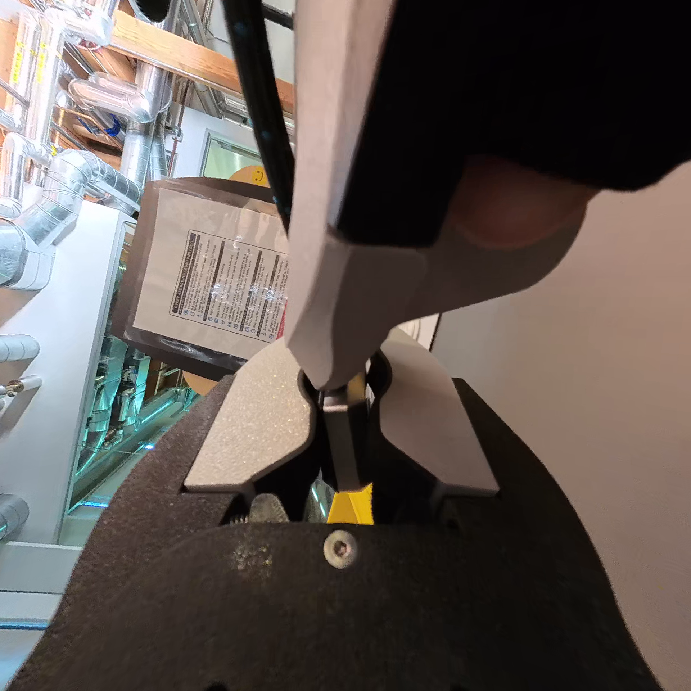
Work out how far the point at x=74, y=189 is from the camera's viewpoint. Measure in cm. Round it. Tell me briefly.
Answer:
The depth of the point at x=74, y=189 is 213 cm.
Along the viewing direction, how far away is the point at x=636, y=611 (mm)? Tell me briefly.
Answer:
The point at x=636, y=611 lies at roughly 150 mm from the camera.
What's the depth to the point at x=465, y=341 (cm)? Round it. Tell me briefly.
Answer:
The point at x=465, y=341 sits 34 cm from the camera.
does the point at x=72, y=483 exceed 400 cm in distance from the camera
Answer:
nope
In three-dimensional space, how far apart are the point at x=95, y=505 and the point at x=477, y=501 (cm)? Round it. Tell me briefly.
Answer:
Measured point to point, the point at x=95, y=505 and the point at x=477, y=501 are 501 cm apart.
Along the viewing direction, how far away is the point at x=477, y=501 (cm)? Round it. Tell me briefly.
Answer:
The point at x=477, y=501 is at a depth of 6 cm.
